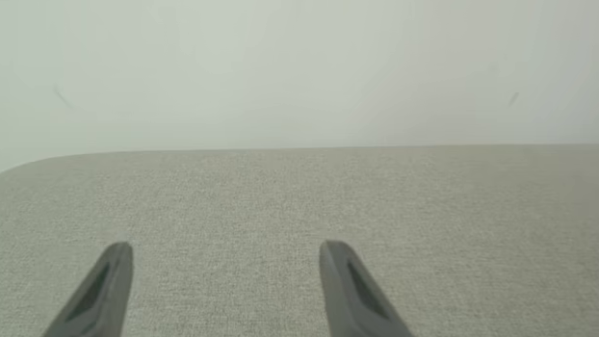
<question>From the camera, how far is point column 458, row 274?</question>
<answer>~293 mm</answer>
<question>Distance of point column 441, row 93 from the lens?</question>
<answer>~653 mm</answer>
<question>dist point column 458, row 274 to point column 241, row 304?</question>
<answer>~131 mm</answer>
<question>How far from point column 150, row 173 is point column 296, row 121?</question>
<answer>~265 mm</answer>
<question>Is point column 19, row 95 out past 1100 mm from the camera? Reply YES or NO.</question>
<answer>NO</answer>
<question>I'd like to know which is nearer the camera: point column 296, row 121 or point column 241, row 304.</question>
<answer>point column 241, row 304</answer>
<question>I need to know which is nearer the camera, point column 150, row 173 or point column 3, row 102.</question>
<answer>point column 150, row 173</answer>
